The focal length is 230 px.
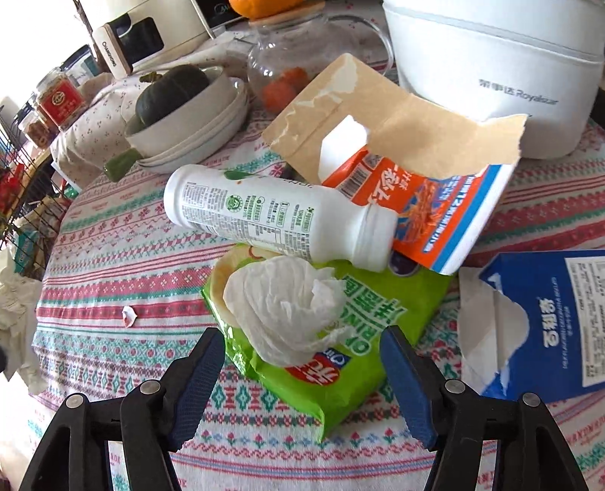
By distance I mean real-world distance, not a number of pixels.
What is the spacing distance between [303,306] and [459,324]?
0.101 meters

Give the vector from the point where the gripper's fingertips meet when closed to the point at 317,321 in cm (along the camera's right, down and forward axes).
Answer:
(0.7, -0.1, -0.1)

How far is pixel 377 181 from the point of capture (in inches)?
6.63

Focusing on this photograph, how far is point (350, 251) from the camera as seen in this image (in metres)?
0.152

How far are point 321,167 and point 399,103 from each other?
0.097 metres

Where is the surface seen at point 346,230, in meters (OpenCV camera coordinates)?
(0.027, -0.012, 0.150)

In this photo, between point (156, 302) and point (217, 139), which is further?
point (217, 139)

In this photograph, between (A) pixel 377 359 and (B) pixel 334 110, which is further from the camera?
(B) pixel 334 110

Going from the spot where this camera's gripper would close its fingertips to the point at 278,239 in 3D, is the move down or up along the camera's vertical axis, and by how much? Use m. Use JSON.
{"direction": "up", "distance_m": 0.044}

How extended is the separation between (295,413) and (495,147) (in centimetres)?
21.3

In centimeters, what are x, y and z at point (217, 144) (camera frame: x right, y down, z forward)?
(-9.8, -12.5, 27.4)

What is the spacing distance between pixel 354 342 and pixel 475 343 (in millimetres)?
79

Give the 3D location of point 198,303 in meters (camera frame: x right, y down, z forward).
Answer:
(-0.086, 0.043, 0.201)

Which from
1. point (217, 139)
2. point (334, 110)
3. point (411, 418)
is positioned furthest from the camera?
point (217, 139)

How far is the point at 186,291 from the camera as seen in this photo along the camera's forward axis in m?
0.212

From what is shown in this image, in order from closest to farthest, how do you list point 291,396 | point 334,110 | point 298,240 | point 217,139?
point 291,396 → point 298,240 → point 334,110 → point 217,139

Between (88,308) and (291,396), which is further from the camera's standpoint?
(88,308)

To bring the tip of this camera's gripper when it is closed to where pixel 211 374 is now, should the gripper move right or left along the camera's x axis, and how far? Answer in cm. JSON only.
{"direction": "left", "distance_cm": 3.5}

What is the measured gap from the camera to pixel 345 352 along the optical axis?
13.5 cm

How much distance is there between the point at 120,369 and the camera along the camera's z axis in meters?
0.186

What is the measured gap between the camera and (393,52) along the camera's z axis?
0.609 ft

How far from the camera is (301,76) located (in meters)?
0.249

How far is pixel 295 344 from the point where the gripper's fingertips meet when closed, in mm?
14

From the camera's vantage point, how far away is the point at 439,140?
175 mm

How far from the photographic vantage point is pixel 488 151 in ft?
0.422

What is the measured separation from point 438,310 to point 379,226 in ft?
0.221

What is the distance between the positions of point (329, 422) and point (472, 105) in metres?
0.241
